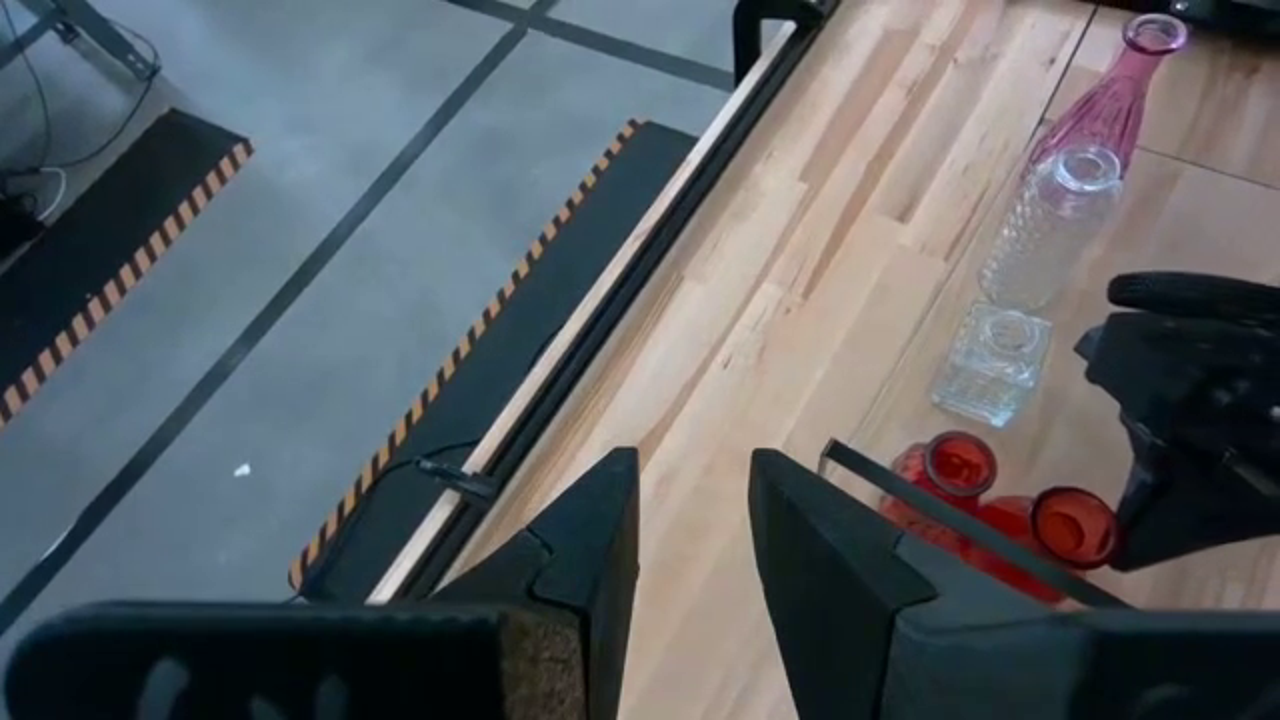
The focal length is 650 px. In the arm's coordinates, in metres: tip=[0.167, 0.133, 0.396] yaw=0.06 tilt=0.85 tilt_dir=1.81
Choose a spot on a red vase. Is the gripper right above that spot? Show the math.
Red vase: pixel (945, 467)
Spot straight below the gripper: (776, 651)
Error right in the image ≈ 0.103 m
Error up in the image ≈ 0.081 m
Image right, in the arm's axes = (cos(yaw), sin(yaw)) = (cos(0.06), sin(0.06)) = (0.998, 0.060)
Image up, in the arm's axes = (-sin(yaw), cos(yaw)) = (-0.060, 0.998)
Move = error right × image right + error up × image up = 0.103 × (0.998, 0.060) + 0.081 × (-0.060, 0.998) = (0.098, 0.087) m
New position = tip + move = (0.167, 0.133) + (0.098, 0.087) = (0.265, 0.220) m
Distance to move = √(0.098² + 0.087²) = 0.131 m
Lined up (within 0.02 m)? 0.131 ≥ 0.02, so no
